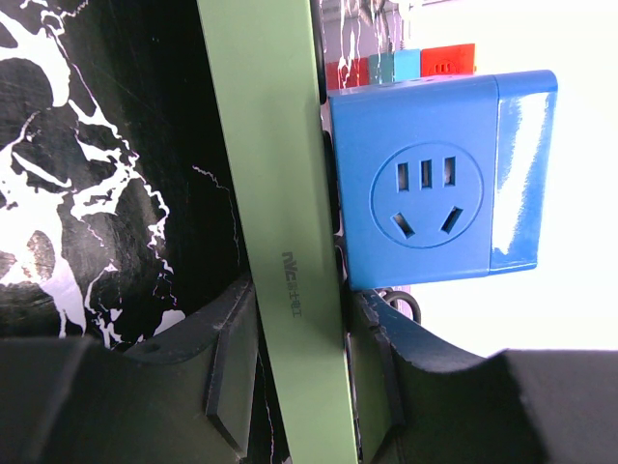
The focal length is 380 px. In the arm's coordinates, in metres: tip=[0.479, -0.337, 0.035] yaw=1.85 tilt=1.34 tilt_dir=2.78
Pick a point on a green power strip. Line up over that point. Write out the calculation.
Green power strip: pixel (258, 39)
Spot straight below the gripper: (254, 281)
Error right in the image ≈ -0.050 m
Error up in the image ≈ 0.072 m
Image right, in the arm's axes = (cos(yaw), sin(yaw)) = (cos(1.85), sin(1.85)) = (-0.276, 0.961)
Image up, in the arm's axes = (-sin(yaw), cos(yaw)) = (-0.961, -0.276)
Move = error right × image right + error up × image up = -0.050 × (-0.276, 0.961) + 0.072 × (-0.961, -0.276) = (-0.055, -0.068) m
Target = tip + move = (0.479, -0.337) + (-0.055, -0.068) = (0.424, -0.405) m
Length of the move = √((-0.055)² + (-0.068)²) = 0.087 m
Lined up before moving (within 0.02 m)? 0.087 ≥ 0.02, so no
